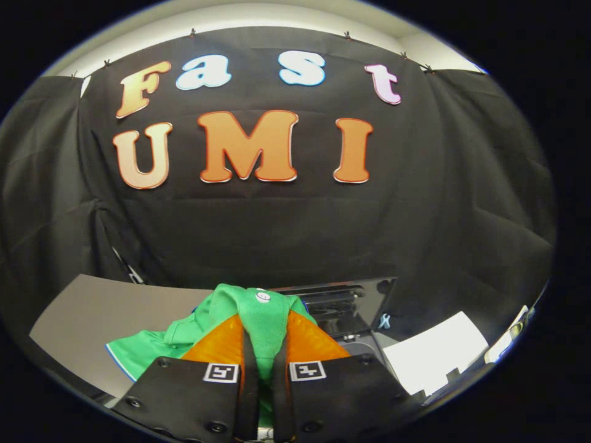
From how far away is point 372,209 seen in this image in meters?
0.916

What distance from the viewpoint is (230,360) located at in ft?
0.222

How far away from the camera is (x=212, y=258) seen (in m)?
0.888

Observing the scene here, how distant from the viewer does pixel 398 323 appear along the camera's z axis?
4.066 feet

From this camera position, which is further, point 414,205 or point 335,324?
point 414,205

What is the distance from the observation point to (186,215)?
78.1 centimetres

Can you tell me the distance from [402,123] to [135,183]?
1330mm

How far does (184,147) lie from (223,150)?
0.168 m

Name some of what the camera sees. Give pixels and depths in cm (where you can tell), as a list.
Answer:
- grey counter (82, 320)
- green garment (260, 320): 10.7 cm

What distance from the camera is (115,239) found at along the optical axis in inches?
27.88

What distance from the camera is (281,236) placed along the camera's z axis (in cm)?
89.6

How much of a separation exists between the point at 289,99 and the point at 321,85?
17.4cm

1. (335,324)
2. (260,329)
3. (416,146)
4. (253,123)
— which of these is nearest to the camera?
(260,329)

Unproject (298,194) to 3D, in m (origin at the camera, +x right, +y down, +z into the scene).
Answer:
(0.013, -0.129, 0.833)

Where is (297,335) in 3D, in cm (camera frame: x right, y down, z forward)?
(0.4, 7.4, 9.6)

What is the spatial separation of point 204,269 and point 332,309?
0.745 meters

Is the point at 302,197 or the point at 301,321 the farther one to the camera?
the point at 302,197

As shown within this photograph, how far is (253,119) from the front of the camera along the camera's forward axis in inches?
26.55
